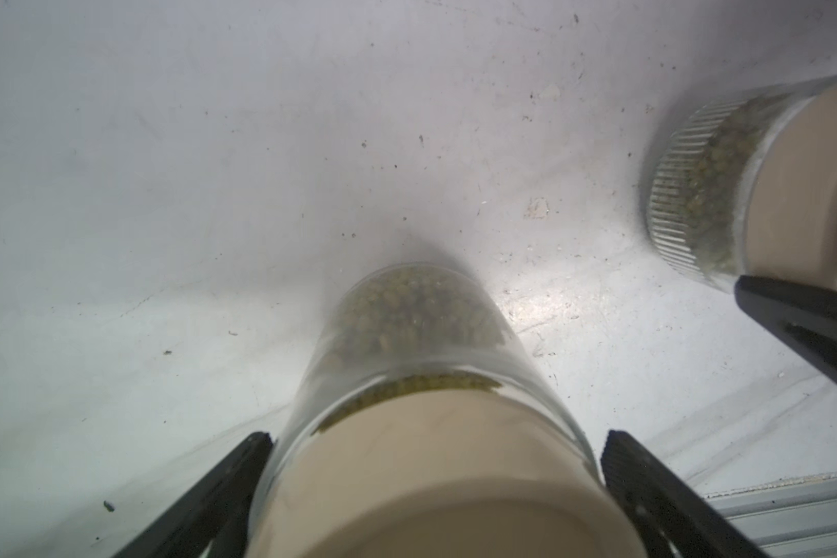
1. What's the left-right and up-down distance between where the gripper is pointing and the beige lid at (825, 218)?
Right 112 millimeters / up 52 millimeters
2. How far must you still advance to be level with the beige lid at (825, 218)?
29 millimeters
3. Is the jar at (760, 178) within a radius of 79 millimeters around the gripper fingertips? Return a boolean.
False
